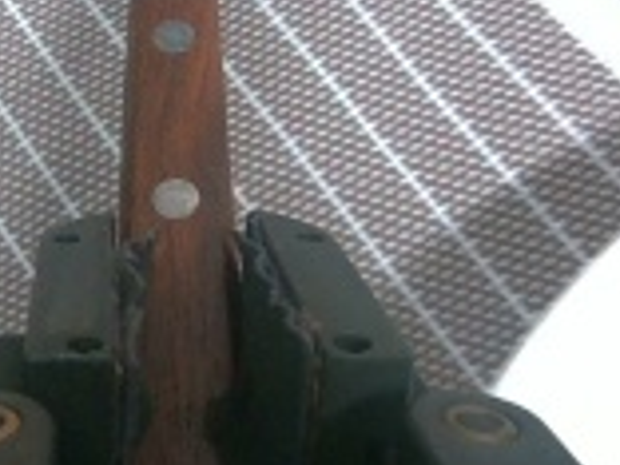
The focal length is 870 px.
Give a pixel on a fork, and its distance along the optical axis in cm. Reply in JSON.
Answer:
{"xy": [172, 85], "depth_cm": 12.7}

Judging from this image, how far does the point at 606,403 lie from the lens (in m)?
0.120

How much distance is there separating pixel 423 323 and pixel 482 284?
0.039ft

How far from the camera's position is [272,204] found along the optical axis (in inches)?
6.05

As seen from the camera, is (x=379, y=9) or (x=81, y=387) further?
(x=379, y=9)

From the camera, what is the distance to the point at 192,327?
0.099 meters

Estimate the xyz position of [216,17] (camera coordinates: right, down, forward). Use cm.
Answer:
(-1.5, -3.3, 13.6)

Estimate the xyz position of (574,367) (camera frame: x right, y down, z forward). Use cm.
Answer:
(3.2, 1.7, 11.9)

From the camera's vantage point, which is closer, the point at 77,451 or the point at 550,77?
the point at 77,451

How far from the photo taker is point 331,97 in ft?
0.523

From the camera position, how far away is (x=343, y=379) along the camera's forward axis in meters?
0.078

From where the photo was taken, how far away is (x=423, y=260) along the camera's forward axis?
15.4cm

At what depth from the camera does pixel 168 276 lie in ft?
0.340

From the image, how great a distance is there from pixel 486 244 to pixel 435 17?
0.137ft

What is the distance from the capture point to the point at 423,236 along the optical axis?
155 millimetres

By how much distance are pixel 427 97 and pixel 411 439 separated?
3.77 inches

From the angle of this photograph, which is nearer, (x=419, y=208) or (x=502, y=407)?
(x=502, y=407)

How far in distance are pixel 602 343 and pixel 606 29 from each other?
0.222 feet
